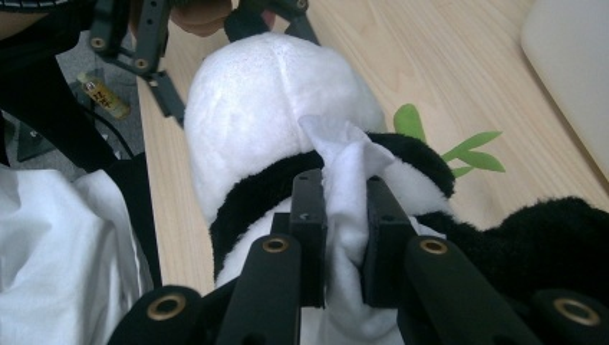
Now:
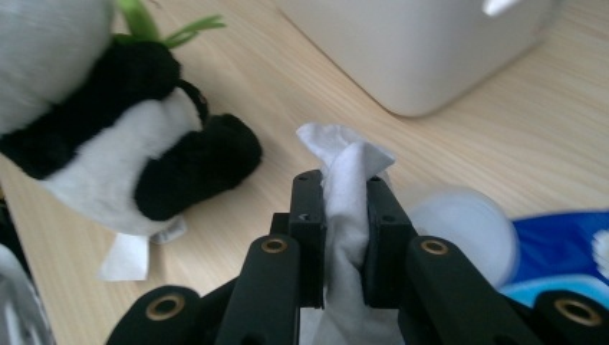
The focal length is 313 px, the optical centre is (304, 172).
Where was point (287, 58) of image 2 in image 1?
[519, 124]
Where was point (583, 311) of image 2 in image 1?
on the gripper
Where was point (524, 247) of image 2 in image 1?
out of view
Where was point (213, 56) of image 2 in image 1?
[416, 80]
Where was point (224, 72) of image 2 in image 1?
[428, 109]
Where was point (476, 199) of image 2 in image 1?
out of view
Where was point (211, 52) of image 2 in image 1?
[415, 73]
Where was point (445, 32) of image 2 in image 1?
out of view
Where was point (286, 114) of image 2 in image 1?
[504, 204]
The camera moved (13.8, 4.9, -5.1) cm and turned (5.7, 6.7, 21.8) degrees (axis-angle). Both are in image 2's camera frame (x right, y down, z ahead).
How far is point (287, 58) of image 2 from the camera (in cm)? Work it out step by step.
Same point in image 1: (519, 124)
Lens distortion: small
Without the rotation = (519, 124) rotated by (-5.7, -6.7, -21.8) degrees = (442, 94)
Shift in x = 442 − 287 = 155 px
Pixels from centre = 442 − 304 = 138 px
Depth = (focal length × move right − pixels from centre × move ahead) ÷ shift = (313 × 13.8 − 138 × (-5.1)) ÷ 155 = (4319.4 − (-703.8)) ÷ 155 = 5023.2 ÷ 155 = 32.4 cm
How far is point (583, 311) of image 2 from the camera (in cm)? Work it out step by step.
Same point in image 1: it moves with the camera, so can't triangulate
Depth by eye ≈ 5.4 cm
